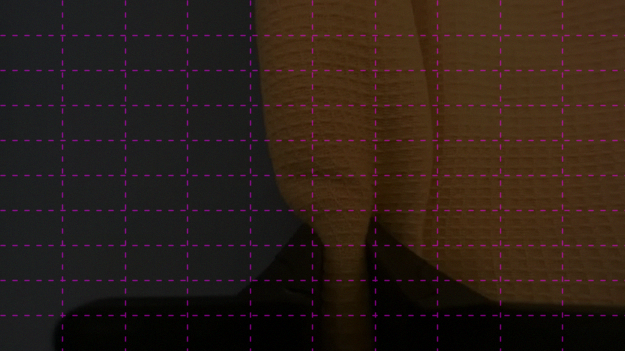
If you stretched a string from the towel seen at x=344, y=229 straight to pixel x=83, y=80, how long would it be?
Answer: 10.7 cm
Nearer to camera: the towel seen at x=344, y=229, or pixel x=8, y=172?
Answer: the towel seen at x=344, y=229
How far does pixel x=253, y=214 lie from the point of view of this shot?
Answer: 10.0 cm
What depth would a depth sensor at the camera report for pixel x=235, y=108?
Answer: 10.4 cm
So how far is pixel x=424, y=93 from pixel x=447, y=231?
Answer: 4.6 cm
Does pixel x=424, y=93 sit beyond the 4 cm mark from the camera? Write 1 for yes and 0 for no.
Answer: 1
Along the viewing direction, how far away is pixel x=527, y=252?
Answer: 10.1 cm
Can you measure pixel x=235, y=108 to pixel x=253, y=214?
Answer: 3.6 cm
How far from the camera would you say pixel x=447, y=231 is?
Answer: 10.3 cm
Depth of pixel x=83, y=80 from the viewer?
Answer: 11.3 cm
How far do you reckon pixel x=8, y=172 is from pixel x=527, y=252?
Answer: 18.3 cm
